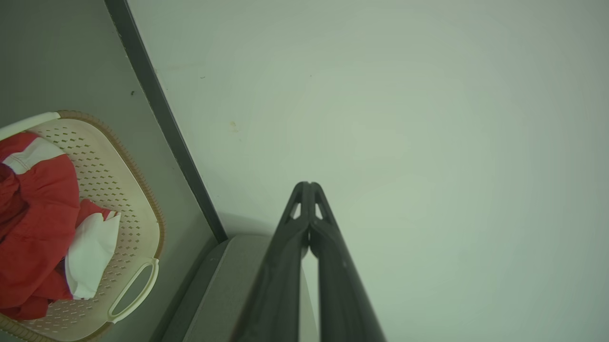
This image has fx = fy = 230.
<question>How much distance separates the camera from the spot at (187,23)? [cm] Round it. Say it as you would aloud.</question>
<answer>Forty-seven centimetres.</answer>
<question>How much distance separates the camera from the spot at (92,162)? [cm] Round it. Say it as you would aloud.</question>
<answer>Thirty-six centimetres.</answer>
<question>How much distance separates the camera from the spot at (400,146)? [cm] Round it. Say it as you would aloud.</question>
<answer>Fifty-nine centimetres.</answer>
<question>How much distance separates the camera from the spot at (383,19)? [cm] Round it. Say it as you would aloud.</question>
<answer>Forty-four centimetres.</answer>
